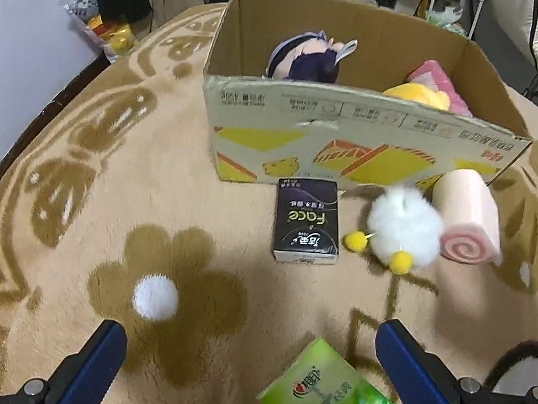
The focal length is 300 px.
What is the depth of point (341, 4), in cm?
19.9
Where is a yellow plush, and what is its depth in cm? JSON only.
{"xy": [419, 95], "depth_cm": 18.7}
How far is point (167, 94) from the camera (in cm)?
30.0
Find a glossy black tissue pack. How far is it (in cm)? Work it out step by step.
Location: (306, 221)
Opposite edges: (273, 219), (338, 222)
Size in pixels = √((338 - 273)² + (222 - 219)²) = 65 px
Actual size ≈ 4.8 cm
Depth = focal length × actual size / size in pixels = 300 × 4.8 / 65 = 22.2 cm
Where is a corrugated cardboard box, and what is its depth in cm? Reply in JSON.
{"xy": [356, 135], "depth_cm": 17.7}
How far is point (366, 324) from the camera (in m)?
0.198
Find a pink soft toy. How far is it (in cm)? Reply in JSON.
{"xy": [438, 78], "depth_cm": 22.1}
